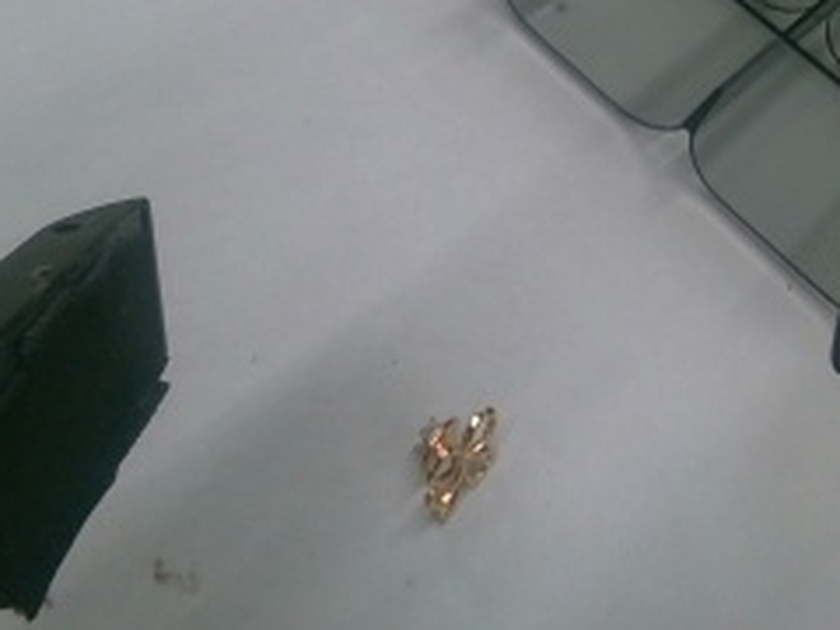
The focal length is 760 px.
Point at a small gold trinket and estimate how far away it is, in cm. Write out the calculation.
Location: (456, 463)
Edges: (421, 463), (488, 463)
Size in the image = 488 - 421 = 67 px
Physical size ≈ 1.2 cm
Depth = focal length * physical size / size in the image = 760 * 1.2 / 67 = 13.6 cm
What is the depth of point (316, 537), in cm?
12.8
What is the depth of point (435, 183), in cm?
16.4
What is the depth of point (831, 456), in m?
0.150
